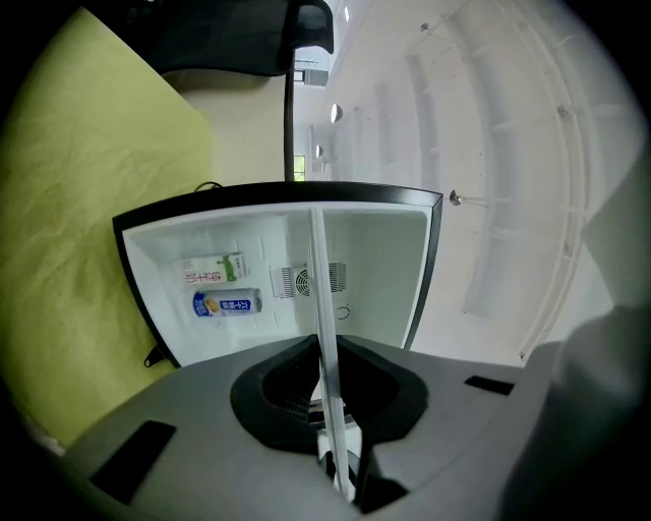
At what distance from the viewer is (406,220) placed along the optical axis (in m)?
0.23

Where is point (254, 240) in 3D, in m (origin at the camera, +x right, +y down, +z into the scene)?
(-0.171, -0.044, 0.344)

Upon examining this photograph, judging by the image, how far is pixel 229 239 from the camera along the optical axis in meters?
0.33

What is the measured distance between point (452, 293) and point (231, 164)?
10.452ft

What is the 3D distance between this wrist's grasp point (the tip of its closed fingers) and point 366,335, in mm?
342

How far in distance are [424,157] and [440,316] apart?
9.086 ft

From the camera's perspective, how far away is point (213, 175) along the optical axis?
15.55 inches

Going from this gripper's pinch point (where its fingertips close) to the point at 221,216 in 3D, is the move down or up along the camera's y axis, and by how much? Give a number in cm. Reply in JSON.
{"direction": "up", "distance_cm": 9.8}

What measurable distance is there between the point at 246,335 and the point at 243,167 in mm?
529

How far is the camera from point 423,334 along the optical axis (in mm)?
1681

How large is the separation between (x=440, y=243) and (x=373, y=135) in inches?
101.82

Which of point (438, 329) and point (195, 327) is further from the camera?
point (438, 329)

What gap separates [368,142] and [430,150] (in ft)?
4.17

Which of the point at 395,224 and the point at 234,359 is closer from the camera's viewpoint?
the point at 234,359

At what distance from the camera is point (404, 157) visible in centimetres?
248.1

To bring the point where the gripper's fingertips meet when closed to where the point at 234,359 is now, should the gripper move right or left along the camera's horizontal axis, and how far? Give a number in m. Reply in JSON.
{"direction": "left", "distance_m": 0.058}

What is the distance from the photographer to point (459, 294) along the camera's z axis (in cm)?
206.0

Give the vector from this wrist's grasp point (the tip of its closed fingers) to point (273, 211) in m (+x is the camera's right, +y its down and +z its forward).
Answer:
(-0.063, -0.103, 0.038)

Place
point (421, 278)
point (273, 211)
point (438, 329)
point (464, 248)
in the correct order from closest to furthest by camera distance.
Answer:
point (273, 211) < point (421, 278) < point (438, 329) < point (464, 248)

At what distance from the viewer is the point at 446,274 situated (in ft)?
7.65

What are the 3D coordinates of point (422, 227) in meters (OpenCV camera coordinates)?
(0.138, -0.046, 0.199)

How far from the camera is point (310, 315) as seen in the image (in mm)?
433

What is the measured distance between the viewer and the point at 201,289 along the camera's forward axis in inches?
9.93

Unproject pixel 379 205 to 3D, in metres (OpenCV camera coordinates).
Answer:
(0.062, -0.064, 0.170)

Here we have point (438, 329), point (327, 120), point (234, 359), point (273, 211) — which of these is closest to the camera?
point (234, 359)

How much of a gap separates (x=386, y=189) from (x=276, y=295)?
359 millimetres

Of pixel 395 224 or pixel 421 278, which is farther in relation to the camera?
pixel 395 224
